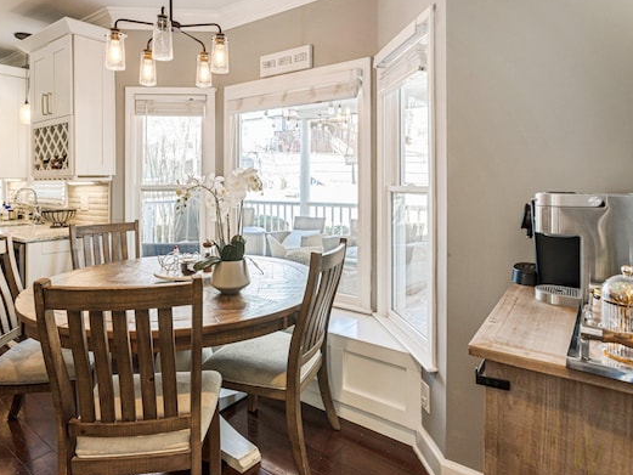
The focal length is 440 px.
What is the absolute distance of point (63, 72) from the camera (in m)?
3.52

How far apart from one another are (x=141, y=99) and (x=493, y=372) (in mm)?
3523

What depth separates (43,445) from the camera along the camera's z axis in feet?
6.87

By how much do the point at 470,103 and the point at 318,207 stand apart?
1563 mm

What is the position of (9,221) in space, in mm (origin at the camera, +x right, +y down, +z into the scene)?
(-3257, -167, 4466)

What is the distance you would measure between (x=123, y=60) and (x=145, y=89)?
159cm

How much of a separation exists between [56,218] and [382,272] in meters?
3.23

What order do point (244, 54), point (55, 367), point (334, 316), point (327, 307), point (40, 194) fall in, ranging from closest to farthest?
point (55, 367)
point (327, 307)
point (334, 316)
point (244, 54)
point (40, 194)

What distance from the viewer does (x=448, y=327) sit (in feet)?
6.26

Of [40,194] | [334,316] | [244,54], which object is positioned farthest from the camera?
[40,194]

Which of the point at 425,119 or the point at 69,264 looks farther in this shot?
the point at 69,264

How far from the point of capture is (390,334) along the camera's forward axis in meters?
2.49

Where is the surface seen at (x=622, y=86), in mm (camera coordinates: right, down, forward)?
(1041, -513, 1559)

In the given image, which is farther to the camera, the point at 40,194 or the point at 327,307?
the point at 40,194

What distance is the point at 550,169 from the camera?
5.54 ft

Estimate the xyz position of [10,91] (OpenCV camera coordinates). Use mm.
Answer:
(-3206, -1526, 4430)

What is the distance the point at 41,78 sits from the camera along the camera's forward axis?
374 cm

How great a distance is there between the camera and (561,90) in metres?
1.65

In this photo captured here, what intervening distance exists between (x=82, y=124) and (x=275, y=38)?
1731 millimetres

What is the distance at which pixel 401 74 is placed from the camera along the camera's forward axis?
2323mm

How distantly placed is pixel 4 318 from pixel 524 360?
90.9 inches

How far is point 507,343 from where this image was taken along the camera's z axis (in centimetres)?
109

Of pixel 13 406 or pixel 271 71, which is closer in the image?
pixel 13 406
